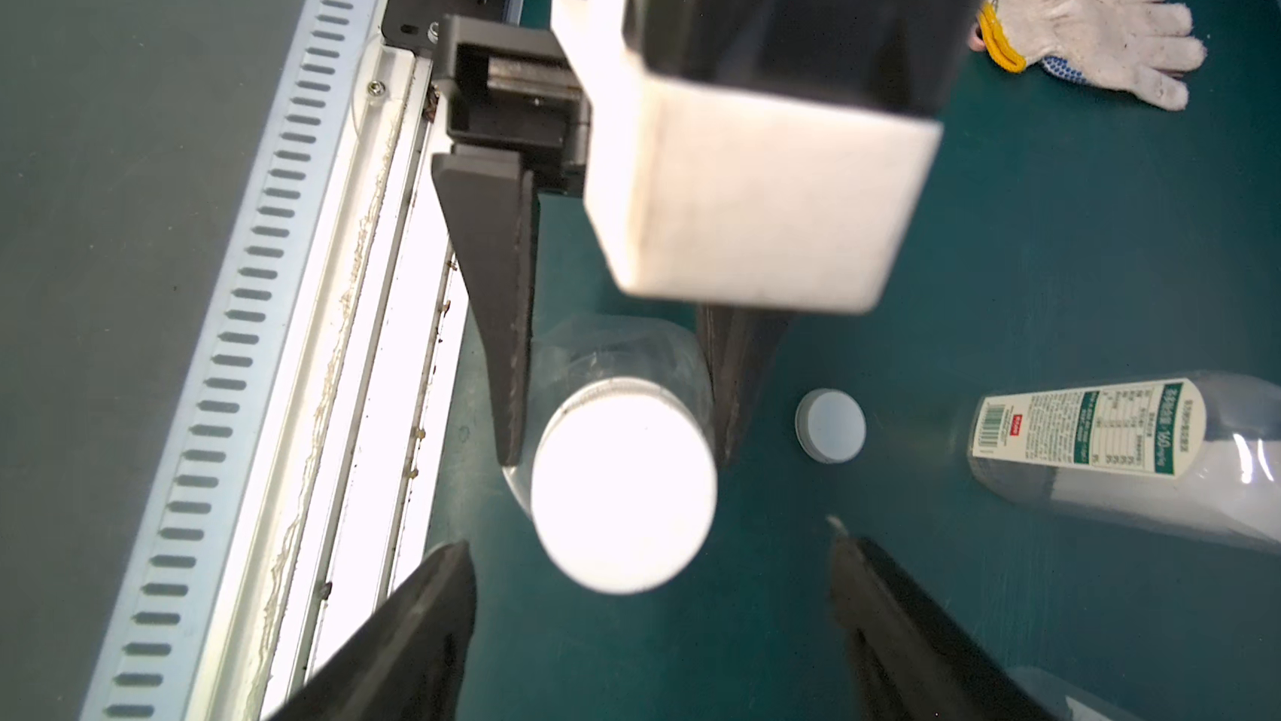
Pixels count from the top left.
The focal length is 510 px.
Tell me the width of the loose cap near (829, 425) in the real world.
4.5cm.
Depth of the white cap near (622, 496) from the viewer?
10.4cm.
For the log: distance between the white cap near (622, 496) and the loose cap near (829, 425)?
23.7cm.
